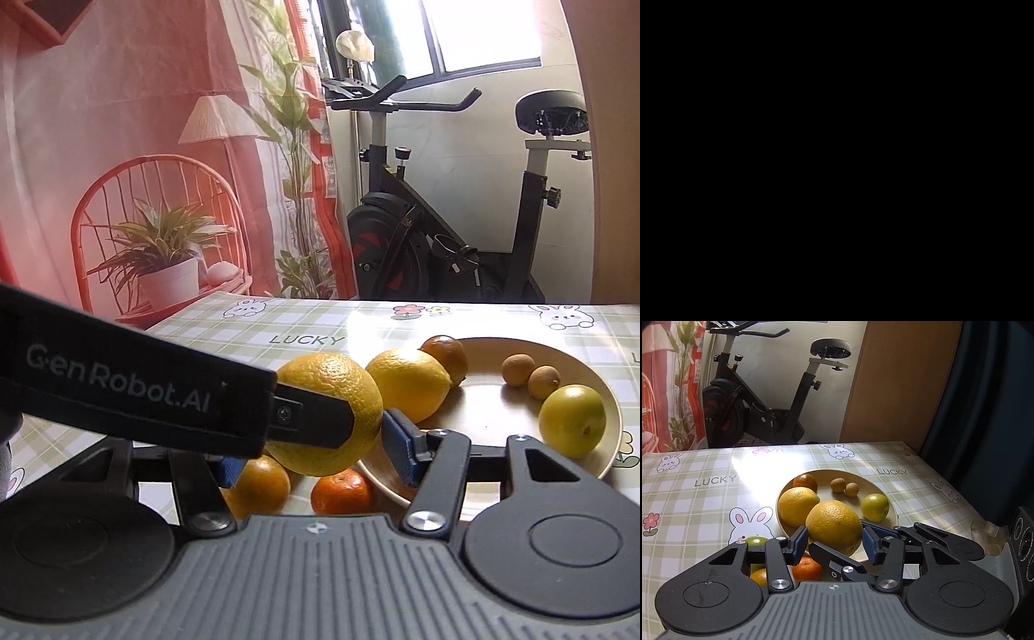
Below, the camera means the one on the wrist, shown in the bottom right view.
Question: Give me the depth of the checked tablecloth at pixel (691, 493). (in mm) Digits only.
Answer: 268

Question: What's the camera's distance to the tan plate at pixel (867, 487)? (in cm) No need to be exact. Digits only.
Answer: 35

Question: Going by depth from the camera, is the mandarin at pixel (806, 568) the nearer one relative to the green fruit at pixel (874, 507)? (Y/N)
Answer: Y.

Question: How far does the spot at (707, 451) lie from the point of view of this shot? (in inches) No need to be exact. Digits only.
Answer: 15

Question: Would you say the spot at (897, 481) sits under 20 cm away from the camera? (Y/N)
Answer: N.

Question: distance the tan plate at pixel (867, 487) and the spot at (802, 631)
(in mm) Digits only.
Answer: 316

